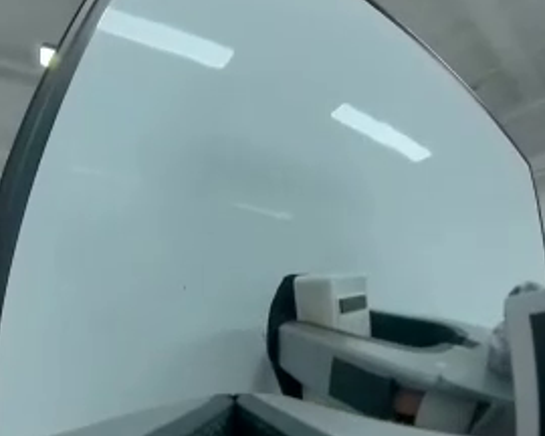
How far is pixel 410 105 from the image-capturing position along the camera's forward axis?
46.9 cm

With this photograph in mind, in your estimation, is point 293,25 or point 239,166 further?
point 293,25

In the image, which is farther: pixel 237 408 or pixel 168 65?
pixel 168 65

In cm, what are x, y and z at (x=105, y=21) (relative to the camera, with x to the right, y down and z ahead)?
(-13.8, -17.6, 21.7)

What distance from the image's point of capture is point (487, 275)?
1.660 ft

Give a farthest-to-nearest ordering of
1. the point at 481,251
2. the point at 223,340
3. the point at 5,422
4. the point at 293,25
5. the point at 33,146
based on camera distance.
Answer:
the point at 481,251 → the point at 293,25 → the point at 223,340 → the point at 33,146 → the point at 5,422

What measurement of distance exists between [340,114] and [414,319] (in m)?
0.248

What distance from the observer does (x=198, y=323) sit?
20.2 cm

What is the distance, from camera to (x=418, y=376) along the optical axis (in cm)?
11.5

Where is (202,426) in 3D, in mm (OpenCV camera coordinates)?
(-19, 61, 76)

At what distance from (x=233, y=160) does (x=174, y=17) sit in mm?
160

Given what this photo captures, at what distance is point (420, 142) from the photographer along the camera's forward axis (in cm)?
45.3

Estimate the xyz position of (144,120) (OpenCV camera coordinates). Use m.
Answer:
(-0.097, -0.077, 0.217)

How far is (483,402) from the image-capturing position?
3.91 inches

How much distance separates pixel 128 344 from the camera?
0.171 m

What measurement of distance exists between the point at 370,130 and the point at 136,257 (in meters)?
0.319

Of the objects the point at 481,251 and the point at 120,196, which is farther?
the point at 481,251

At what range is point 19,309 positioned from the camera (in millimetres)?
137

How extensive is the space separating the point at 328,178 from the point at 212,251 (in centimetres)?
15.0

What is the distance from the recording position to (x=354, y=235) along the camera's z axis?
315 millimetres

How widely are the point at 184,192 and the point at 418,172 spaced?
34.6 cm

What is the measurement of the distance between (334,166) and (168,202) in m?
0.184

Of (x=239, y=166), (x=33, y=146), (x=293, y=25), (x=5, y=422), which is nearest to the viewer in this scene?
(x=5, y=422)
